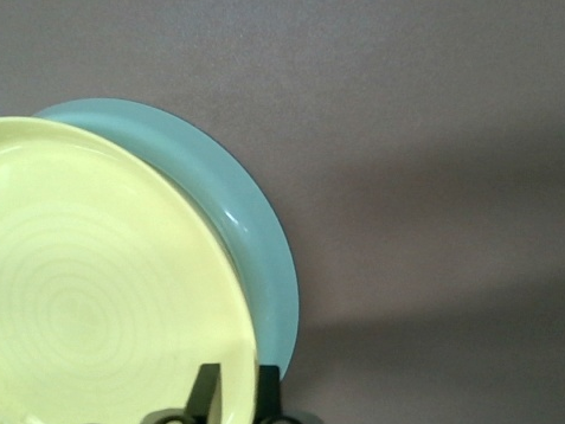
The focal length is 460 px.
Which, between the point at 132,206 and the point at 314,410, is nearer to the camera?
the point at 132,206

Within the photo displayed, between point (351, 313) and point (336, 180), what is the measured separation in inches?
2.25

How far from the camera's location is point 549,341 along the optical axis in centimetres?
17.9

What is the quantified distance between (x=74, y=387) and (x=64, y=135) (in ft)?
0.394

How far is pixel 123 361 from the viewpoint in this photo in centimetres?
20.2

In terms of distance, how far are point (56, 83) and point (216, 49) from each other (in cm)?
7.8

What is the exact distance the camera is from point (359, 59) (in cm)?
17.4

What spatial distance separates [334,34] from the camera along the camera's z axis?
0.175 metres

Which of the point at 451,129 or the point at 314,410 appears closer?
the point at 451,129

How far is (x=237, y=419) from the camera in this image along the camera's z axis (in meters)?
0.175

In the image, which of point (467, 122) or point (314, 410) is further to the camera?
point (314, 410)

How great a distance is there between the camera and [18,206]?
0.632ft

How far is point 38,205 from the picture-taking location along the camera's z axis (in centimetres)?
19.0

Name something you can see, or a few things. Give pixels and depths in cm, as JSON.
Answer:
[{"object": "yellow plate", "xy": [69, 296], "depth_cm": 20.1}]

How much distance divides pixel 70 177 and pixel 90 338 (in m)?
0.074

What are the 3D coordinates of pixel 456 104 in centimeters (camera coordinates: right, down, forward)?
(6.4, -3.9, 17.0)

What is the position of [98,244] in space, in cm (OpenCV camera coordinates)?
(-7.7, 1.4, 19.1)

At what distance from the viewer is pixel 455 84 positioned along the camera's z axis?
6.63 inches
